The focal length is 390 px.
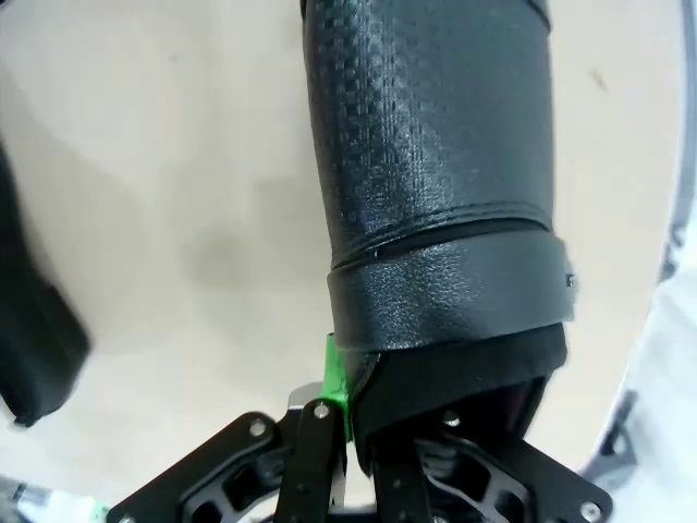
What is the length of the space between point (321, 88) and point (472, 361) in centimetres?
7.3

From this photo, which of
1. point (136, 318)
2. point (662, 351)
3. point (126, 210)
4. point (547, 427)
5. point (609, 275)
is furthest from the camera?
point (662, 351)

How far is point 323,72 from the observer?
88mm

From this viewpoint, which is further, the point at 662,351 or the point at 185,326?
the point at 662,351

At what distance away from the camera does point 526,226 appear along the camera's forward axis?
0.085 m

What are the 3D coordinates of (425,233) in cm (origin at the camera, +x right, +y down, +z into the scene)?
(1.7, -0.8, 8.3)

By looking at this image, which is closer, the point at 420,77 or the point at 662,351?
the point at 420,77

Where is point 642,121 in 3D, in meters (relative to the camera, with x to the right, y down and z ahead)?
(0.187, -0.096, 0.187)

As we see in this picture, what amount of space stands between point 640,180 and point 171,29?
0.302 metres

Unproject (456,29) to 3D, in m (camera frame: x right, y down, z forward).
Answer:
(0.025, -0.056, 0.077)

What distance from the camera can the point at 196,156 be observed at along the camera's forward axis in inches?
8.20

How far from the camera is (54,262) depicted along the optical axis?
24.6cm

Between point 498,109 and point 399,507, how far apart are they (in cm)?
9.1

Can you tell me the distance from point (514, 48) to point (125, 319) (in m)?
0.302

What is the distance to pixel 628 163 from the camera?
20.3cm

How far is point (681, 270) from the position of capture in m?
1.085

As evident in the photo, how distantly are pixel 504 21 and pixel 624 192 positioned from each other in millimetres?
198

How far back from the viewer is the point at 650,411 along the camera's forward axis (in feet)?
4.322

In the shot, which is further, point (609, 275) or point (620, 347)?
point (620, 347)

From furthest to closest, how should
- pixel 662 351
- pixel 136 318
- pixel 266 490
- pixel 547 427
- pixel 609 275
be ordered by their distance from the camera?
1. pixel 662 351
2. pixel 547 427
3. pixel 136 318
4. pixel 609 275
5. pixel 266 490

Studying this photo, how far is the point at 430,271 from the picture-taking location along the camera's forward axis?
3.21 inches

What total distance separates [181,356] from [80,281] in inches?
3.99

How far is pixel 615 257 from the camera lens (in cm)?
23.9
